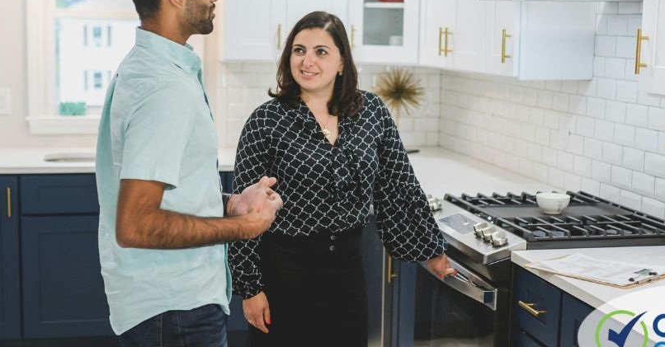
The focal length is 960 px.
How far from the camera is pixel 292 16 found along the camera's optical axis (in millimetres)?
4663

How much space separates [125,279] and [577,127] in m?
2.36

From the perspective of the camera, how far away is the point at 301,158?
276 centimetres

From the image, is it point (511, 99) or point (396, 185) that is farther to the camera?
point (511, 99)

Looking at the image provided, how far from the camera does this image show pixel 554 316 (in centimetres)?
264

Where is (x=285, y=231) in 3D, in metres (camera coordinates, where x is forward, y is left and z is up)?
(2.78, 0.13, -0.17)

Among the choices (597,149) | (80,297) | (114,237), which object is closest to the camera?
(114,237)

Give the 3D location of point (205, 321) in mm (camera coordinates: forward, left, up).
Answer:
(2042, 270, -315)

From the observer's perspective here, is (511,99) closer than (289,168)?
No

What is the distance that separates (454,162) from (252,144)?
2127 millimetres

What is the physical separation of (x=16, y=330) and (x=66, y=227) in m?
0.53

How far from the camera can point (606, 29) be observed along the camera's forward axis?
359 cm

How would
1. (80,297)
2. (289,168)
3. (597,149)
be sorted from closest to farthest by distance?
(289,168)
(597,149)
(80,297)

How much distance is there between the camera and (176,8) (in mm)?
2009

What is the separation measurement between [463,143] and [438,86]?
43cm

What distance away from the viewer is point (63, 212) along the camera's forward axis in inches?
173

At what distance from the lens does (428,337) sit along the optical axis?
11.4 ft

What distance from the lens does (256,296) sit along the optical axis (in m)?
2.81

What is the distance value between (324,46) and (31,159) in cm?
225

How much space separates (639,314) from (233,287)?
1.18 metres

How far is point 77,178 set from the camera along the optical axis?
172 inches

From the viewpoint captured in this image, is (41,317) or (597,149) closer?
(597,149)

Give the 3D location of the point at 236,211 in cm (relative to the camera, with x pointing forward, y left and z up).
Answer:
(204, 20, -8)
